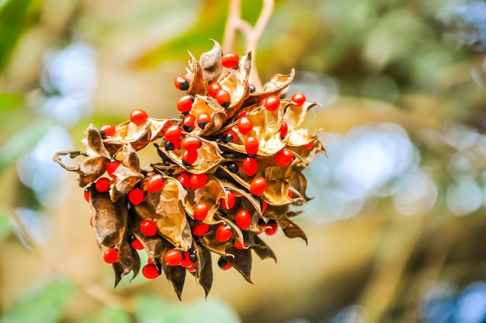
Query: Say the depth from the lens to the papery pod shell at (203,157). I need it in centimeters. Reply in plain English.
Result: The distance between the lens and the papery pod shell at (203,157) is 26.2 cm.
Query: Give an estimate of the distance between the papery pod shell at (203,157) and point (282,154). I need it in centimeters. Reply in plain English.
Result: In the real scene, the papery pod shell at (203,157) and point (282,154) are separated by 3.0 cm, point to point.
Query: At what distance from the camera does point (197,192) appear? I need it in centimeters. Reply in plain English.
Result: From the lens, point (197,192) is about 26.6 cm away.
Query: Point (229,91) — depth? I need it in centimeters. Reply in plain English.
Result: Point (229,91) is at a depth of 28.3 cm.
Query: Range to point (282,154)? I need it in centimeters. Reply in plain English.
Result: Measured from the camera, point (282,154) is 26.7 cm away.
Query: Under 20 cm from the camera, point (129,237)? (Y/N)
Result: N
